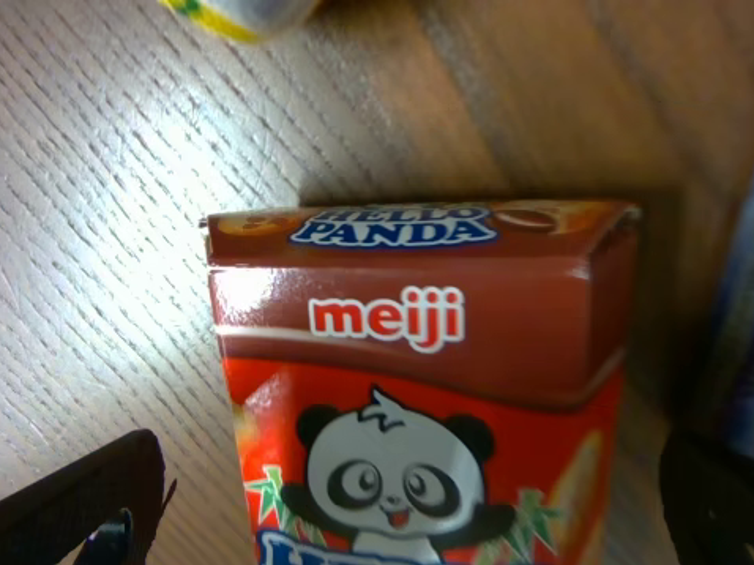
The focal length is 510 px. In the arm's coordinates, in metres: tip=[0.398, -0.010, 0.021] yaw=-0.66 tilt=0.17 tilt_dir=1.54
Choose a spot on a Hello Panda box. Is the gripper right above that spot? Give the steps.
Hello Panda box: at (420, 321)
Going straight down, the gripper lands at: (402, 469)
Gap right in the image ≈ 0.003 m
Gap up in the image ≈ 0.033 m
Image right, in the arm's axes = (cos(yaw), sin(yaw)) = (cos(-0.66), sin(-0.66)) = (0.790, -0.613)
Image up, in the arm's axes = (-sin(yaw), cos(yaw)) = (0.613, 0.790)
Move = gap right × image right + gap up × image up = 0.003 × (0.790, -0.613) + 0.033 × (0.613, 0.790) = (0.023, 0.024) m
Goal = tip + move = (0.398, -0.010) + (0.023, 0.024) = (0.421, 0.014) m
Distance to move = √(0.023² + 0.024²) = 0.033 m
Lined up (within 0.02 m)? 0.033 ≥ 0.02, so no
